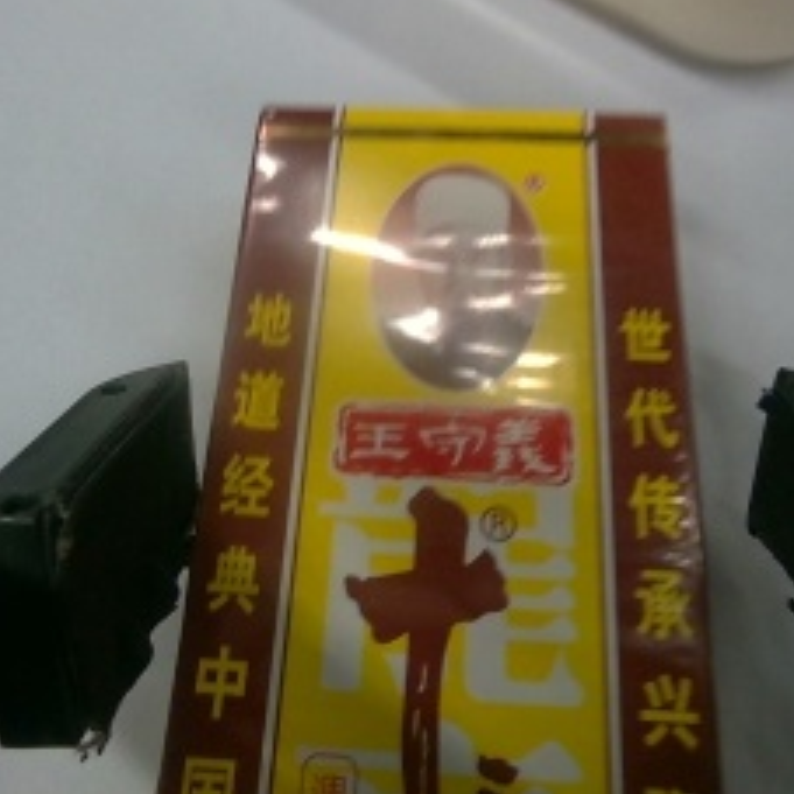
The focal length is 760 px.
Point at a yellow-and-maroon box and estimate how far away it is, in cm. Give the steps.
Pixel: (445, 620)
Edge pixels: (208, 452), (690, 452)
Span in the image = 690 - 208 = 482 px
True span: about 5.8 cm
Depth = focal length * true span / span in the image = 760 * 5.8 / 482 = 9.1 cm
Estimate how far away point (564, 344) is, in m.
0.10
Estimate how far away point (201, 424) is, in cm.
11.7
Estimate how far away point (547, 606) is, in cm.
8.4
